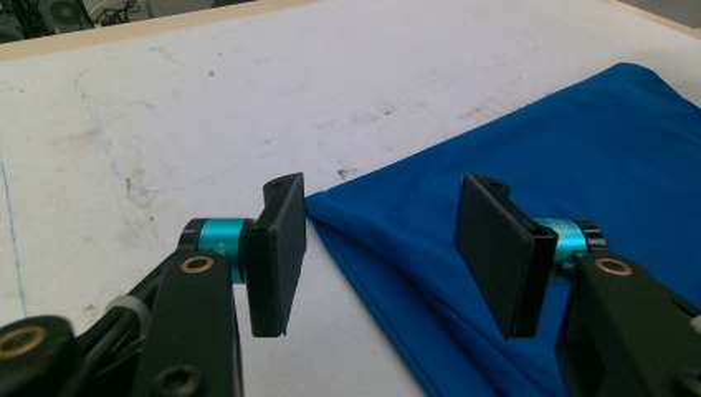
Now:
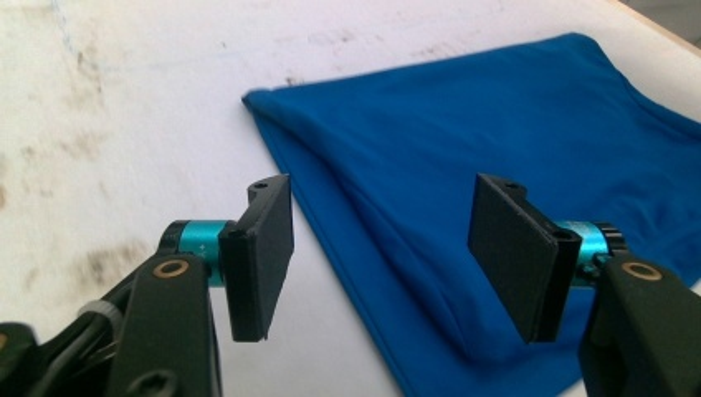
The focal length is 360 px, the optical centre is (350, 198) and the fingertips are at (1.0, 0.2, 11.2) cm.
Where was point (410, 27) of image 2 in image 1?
[450, 86]
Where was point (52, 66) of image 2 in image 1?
[103, 200]
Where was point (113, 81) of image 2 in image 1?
[163, 206]
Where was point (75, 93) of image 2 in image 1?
[128, 227]
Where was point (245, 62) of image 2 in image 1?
[292, 157]
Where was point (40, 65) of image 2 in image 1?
[91, 200]
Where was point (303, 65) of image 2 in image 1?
[352, 151]
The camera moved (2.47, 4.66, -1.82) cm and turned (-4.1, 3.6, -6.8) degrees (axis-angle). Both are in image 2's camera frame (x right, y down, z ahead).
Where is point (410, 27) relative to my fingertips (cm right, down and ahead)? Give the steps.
Same point in image 1: (450, 86)
Lens distortion: small
Corrected for the turn = (450, 86) rotated by (4.1, -3.6, 6.8) degrees = (442, 71)
Shift in y = 71 - 27 = 44 px
Pixels from centre = 71 - 198 = -127 px
Depth = (focal length * move down - pixels from centre * move ahead) / shift = (360 * 4.66 - (-127) * (-1.82)) / 44 = (1677.6 - 231.14) / 44 = 1446.46 / 44 = 32.9 cm
Right of the camera = (x - centre x) * depth / focal length = (410 - 350) * 32.9 / 360 = 5.5 cm
Down from the camera = (y - centre y) * depth / focal length = (27 - 198) * 32.9 / 360 = -15.6 cm
From the fingertips = (right, down, depth) - fingertips = (5.5, -15.6, 32.9) - (1.0, 0.2, 11.2) = (4.5, -15.8, 21.7) cm
Between the fingers? no
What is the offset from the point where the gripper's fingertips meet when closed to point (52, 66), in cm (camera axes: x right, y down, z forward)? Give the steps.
Same point in image 1: (103, 200)
Lens distortion: small
Corrected for the turn = (103, 200) rotated by (4.1, -3.6, 6.8) degrees = (70, 142)
Shift in y = 142 - 66 = 76 px
Pixels from centre = 142 - 198 = -56 px
Depth = (focal length * move down - pixels from centre * move ahead) / shift = (360 * 4.66 - (-56) * (-1.82)) / 76 = (1677.6 - 101.92) / 76 = 1575.68 / 76 = 20.7 cm
Right of the camera ~ -17.4 cm
Down from the camera ~ -7.7 cm
From the fingertips = (right, down, depth) - fingertips = (-17.4, -7.7, 20.7) - (1.0, 0.2, 11.2) = (-18.4, -7.9, 9.5) cm
Between the fingers? no
